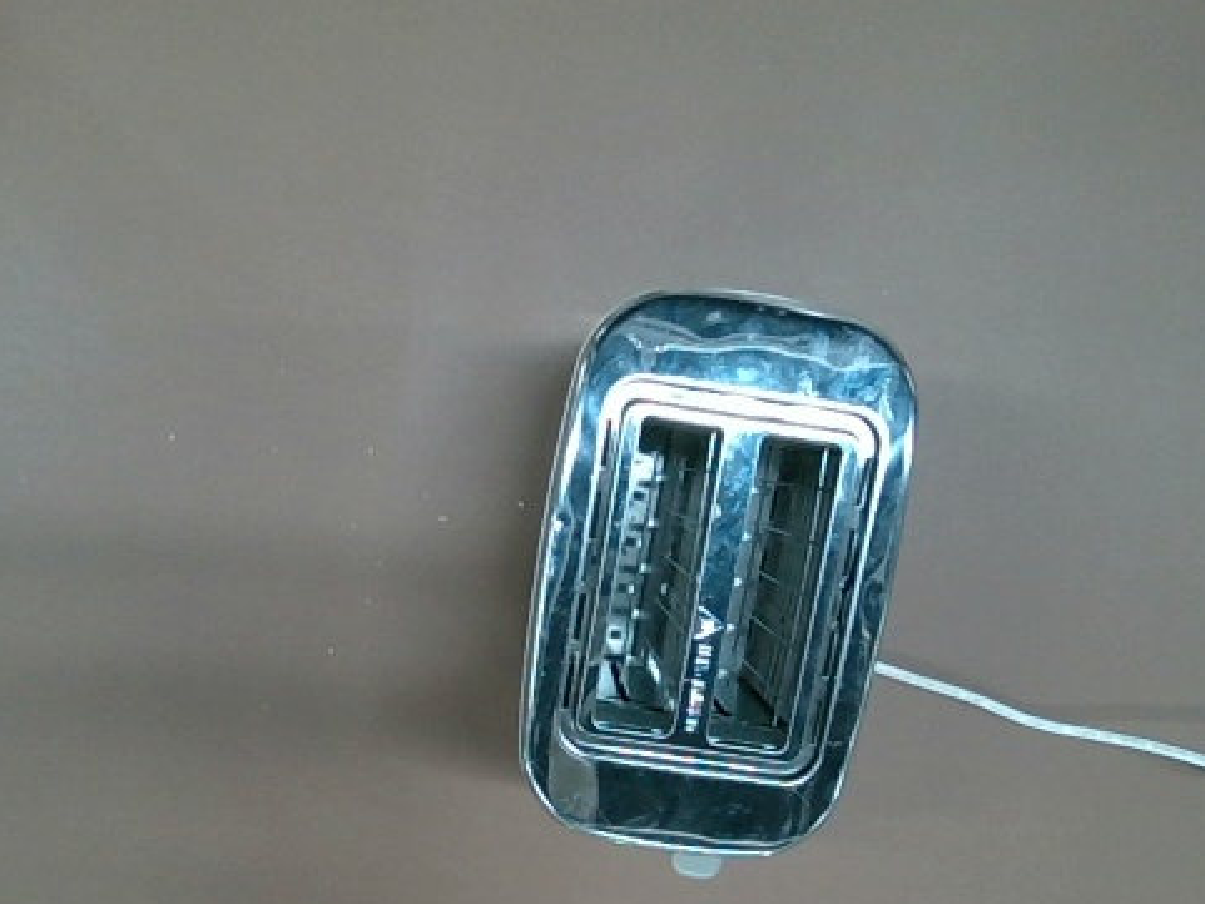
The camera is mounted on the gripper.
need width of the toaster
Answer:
15.5 cm.
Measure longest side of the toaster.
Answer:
24.9 cm.
